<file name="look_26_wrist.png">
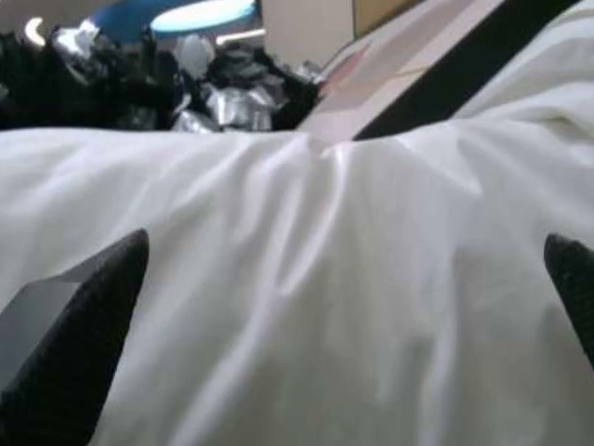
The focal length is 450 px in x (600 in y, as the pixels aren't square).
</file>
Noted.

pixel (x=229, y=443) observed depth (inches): 7.6
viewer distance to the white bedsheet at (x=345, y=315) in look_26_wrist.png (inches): 8.2
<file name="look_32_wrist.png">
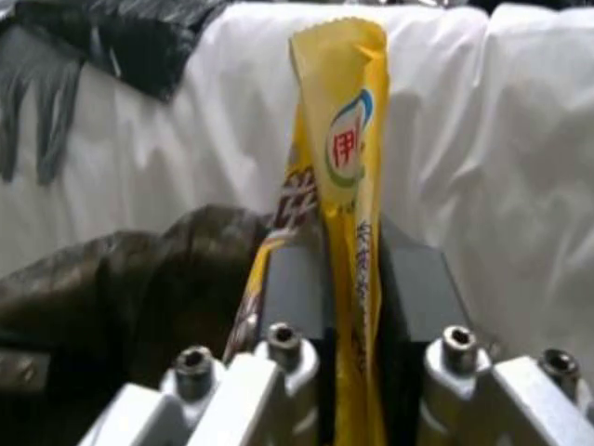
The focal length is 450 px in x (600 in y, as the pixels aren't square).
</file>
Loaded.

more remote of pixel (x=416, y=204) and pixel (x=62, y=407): pixel (x=416, y=204)
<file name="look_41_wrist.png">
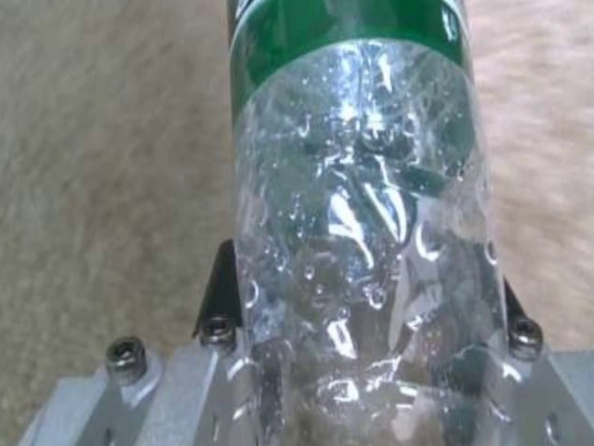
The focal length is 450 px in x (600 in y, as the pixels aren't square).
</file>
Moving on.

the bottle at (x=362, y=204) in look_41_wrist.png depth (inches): 3.4
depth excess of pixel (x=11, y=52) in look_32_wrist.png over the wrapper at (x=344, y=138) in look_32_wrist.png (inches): 16.8
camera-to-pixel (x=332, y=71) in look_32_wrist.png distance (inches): 4.2
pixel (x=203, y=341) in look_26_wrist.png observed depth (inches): 7.8
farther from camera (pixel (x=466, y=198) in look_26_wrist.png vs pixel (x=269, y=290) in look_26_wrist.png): pixel (x=466, y=198) in look_26_wrist.png
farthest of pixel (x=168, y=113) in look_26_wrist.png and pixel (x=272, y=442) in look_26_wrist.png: pixel (x=168, y=113) in look_26_wrist.png
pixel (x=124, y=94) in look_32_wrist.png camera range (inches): 17.8
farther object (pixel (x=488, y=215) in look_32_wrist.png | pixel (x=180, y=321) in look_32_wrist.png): pixel (x=488, y=215) in look_32_wrist.png
